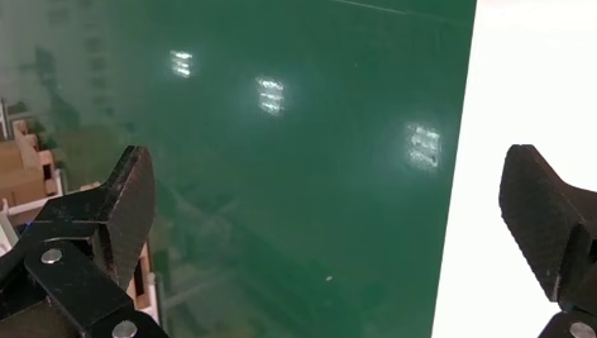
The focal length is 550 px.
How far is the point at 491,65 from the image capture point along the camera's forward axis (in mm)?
372

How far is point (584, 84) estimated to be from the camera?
32.9cm

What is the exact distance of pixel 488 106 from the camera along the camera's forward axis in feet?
1.257

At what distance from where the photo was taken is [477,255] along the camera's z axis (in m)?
0.425

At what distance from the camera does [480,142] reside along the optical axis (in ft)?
1.298

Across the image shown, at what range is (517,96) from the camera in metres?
0.364

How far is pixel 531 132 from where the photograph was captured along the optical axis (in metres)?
0.364

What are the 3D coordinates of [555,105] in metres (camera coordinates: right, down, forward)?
(0.164, -0.041, 0.347)

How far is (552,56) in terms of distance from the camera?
34.0cm

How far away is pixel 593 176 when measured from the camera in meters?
0.342
